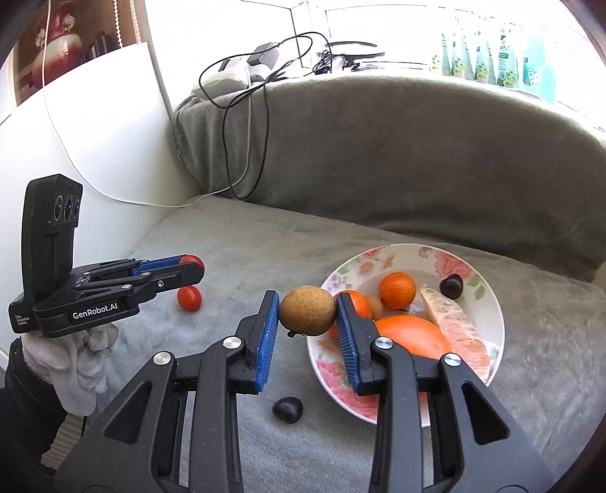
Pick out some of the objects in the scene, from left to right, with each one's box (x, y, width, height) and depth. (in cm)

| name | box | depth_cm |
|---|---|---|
| white plastic device | [192, 57, 58, 43] | 31.0 |
| white plastic device | [249, 64, 23, 19] | 32.9 |
| dark cherry | [272, 396, 31, 28] | 14.6 |
| floral plate | [307, 243, 197, 184] | 22.8 |
| orange fruit | [328, 290, 44, 52] | 17.1 |
| orange fruit | [375, 315, 77, 45] | 12.9 |
| orange fruit | [378, 272, 39, 37] | 19.3 |
| peeled pomelo segment | [420, 286, 71, 97] | 13.5 |
| dark cherry | [439, 273, 25, 27] | 18.2 |

